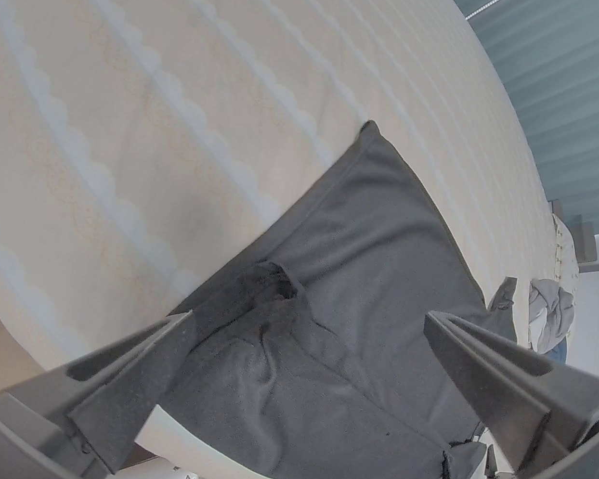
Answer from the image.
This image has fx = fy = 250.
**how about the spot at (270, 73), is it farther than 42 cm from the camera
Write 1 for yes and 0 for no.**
0

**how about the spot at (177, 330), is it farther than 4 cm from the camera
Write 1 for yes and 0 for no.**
1

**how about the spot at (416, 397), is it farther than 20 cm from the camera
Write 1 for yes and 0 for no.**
1

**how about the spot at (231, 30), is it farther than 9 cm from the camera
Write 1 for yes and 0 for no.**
1

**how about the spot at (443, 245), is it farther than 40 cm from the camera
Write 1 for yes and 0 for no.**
0

